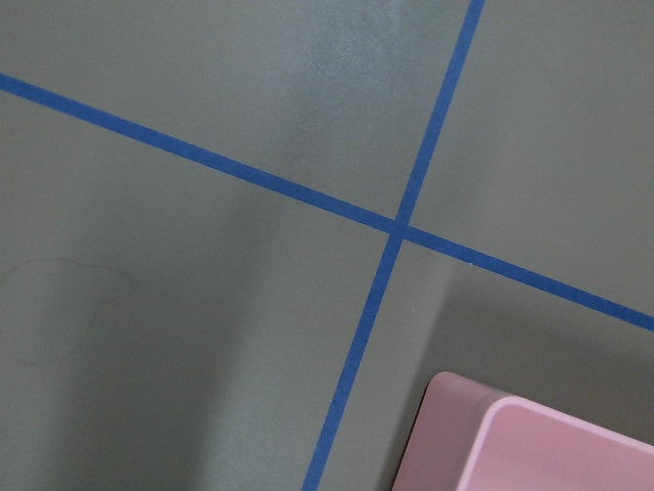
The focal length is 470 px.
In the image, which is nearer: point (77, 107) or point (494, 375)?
point (77, 107)

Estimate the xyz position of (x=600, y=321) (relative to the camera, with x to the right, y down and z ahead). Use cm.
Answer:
(19.6, 5.6, 34.1)

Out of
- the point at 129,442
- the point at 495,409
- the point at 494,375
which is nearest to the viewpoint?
the point at 495,409

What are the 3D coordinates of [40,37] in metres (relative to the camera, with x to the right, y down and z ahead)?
(-0.187, -0.134, 0.306)

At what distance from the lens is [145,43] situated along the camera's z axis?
0.313 meters

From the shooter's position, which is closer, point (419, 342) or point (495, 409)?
point (495, 409)

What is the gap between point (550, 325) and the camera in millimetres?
337

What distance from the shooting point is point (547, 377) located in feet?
1.098

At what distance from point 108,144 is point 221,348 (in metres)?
0.152

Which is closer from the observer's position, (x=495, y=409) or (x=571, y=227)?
(x=495, y=409)

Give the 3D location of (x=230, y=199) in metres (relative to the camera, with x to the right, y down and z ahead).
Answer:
(-0.065, -0.029, 0.315)

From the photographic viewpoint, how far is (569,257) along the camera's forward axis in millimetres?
340

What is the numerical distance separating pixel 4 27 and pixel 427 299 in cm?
33.2

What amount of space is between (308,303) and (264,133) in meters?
0.118

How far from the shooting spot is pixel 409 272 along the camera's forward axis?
327 millimetres

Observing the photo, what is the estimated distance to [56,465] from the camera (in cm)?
29.8

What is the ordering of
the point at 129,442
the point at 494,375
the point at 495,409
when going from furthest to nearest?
1. the point at 494,375
2. the point at 129,442
3. the point at 495,409

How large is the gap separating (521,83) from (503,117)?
1.14 inches

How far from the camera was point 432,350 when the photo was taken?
0.326 meters

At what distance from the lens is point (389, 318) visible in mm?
324

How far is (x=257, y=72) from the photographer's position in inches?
12.60

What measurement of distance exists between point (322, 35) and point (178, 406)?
0.876 ft

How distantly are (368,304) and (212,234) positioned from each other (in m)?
0.115
